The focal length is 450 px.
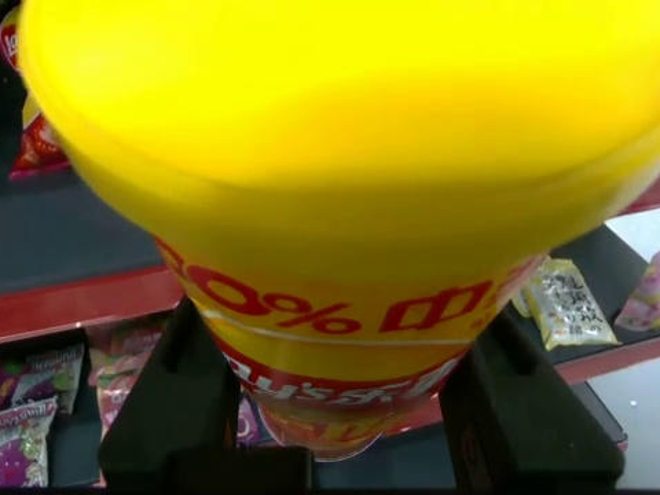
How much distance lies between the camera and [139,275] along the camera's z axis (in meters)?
0.357

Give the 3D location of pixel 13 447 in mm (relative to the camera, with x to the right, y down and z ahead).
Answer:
(-458, 289, 603)

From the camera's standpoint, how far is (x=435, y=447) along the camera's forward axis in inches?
40.93

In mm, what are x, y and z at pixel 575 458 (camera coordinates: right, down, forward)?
(36, 31, 68)

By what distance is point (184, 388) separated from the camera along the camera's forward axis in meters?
0.075

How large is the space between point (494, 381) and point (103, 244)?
1.242ft

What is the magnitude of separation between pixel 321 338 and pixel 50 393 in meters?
0.805

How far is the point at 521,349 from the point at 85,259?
0.372 metres

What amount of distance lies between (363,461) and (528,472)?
1.035 meters

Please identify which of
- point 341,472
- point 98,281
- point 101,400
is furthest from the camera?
point 341,472

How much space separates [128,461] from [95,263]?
1.121ft

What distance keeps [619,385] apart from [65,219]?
1542mm

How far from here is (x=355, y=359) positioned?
0.061 m

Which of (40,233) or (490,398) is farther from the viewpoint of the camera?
(40,233)

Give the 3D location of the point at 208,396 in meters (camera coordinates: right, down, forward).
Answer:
(-0.021, 0.026, 0.074)

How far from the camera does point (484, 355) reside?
3.28 inches

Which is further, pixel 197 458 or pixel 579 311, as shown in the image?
pixel 579 311

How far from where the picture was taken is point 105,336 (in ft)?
2.472

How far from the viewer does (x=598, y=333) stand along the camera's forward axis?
817 mm

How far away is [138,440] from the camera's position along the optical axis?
6.6 centimetres

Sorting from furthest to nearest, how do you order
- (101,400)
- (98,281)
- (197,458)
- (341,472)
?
(341,472)
(101,400)
(98,281)
(197,458)

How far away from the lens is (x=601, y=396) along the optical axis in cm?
133.9
